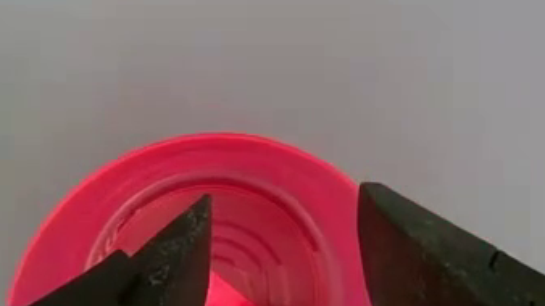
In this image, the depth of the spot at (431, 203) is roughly 207 mm.
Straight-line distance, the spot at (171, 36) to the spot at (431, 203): 117 mm.
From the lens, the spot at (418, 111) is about 204 mm away.
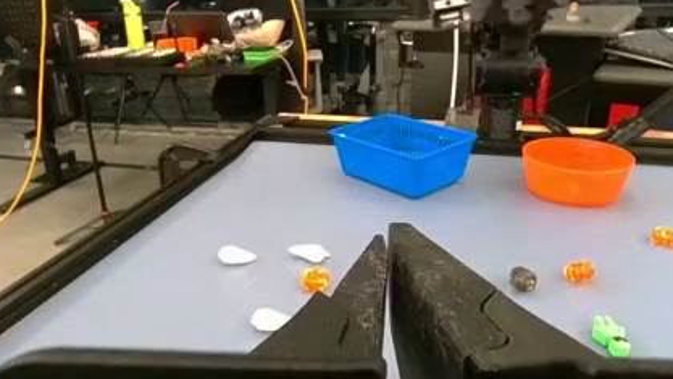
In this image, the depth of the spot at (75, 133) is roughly 3238 mm.
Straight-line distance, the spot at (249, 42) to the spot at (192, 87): 1533 mm.
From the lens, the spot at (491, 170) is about 675 mm away.
